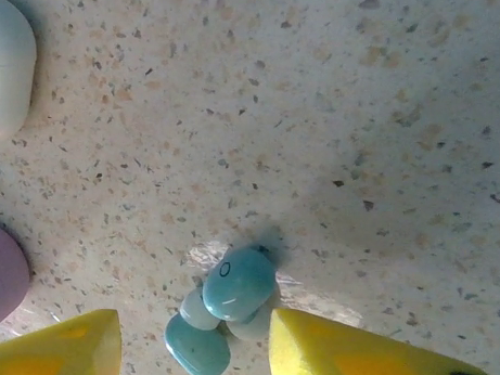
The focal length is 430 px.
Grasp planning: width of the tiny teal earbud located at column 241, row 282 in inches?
0.8 inches
